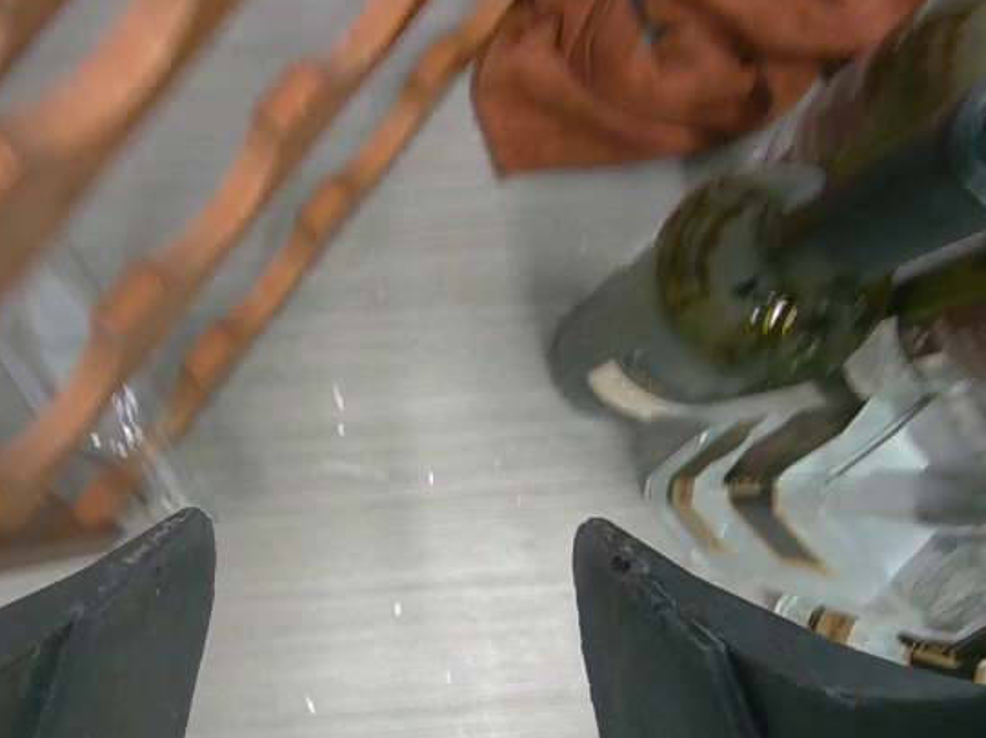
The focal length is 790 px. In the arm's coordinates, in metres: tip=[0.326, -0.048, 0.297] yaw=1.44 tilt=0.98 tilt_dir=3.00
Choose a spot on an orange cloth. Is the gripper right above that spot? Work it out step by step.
Orange cloth: at (610, 86)
Where the gripper would land: (388, 514)
Error right in the picture ≈ 0.118 m
Error up in the picture ≈ 0.228 m
Picture right, in the arm's axes = (cos(yaw), sin(yaw)) = (cos(1.44), sin(1.44)) = (0.130, 0.991)
Picture up, in the arm's axes = (-sin(yaw), cos(yaw)) = (-0.991, 0.130)
Move = error right · picture right + error up · picture up = 0.118 · (0.130, 0.991) + 0.228 · (-0.991, 0.130) = (-0.211, 0.147) m
Target = tip + move = (0.326, -0.048) + (-0.211, 0.147) = (0.115, 0.099) m
Length of the move = √((-0.211)² + 0.147²) = 0.257 m
Lined up (within 0.02 m)? 0.257 ≥ 0.02, so no
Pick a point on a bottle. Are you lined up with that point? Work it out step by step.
Bottle: at (734, 317)
Where the gripper would land: (388, 514)
Error right in the picture ≈ 0.105 m
Error up in the picture ≈ 0.061 m
Picture right, in the arm's axes = (cos(yaw), sin(yaw)) = (cos(1.44), sin(1.44)) = (0.130, 0.991)
Picture up, in the arm's axes = (-sin(yaw), cos(yaw)) = (-0.991, 0.130)
Move = error right · picture right + error up · picture up = 0.105 · (0.130, 0.991) + 0.061 · (-0.991, 0.130) = (-0.047, 0.112) m
Target = tip + move = (0.326, -0.048) + (-0.047, 0.112) = (0.279, 0.064) m
Length of the move = √((-0.047)² + 0.112²) = 0.121 m
Lined up (within 0.02 m)? 0.121 ≥ 0.02, so no
